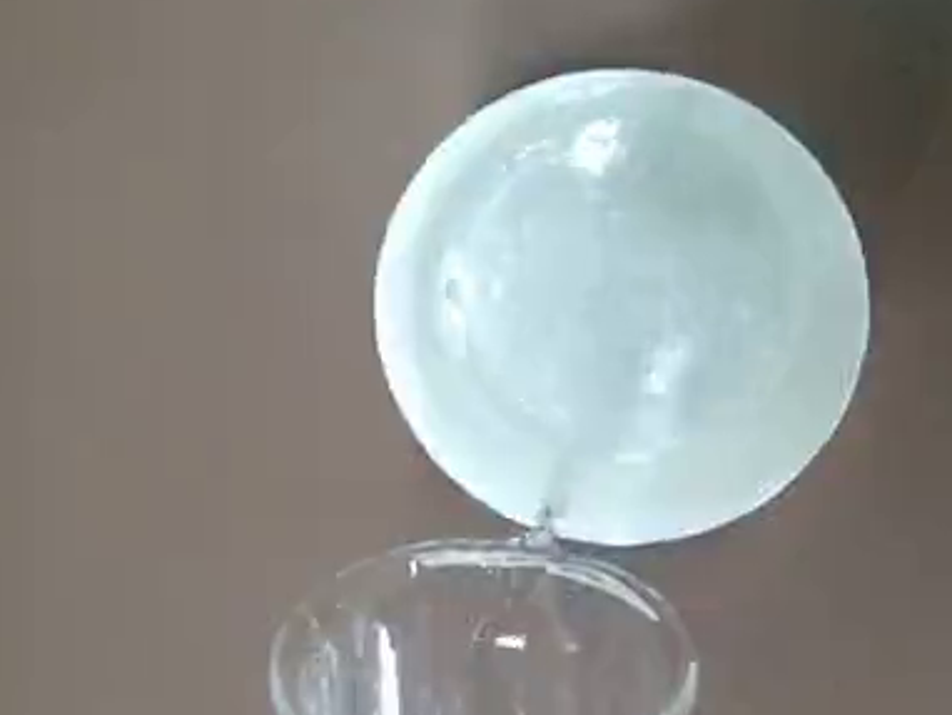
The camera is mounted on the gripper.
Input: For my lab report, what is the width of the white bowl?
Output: That'd be about 117 mm.
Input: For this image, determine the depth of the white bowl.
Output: Roughly 254 mm.
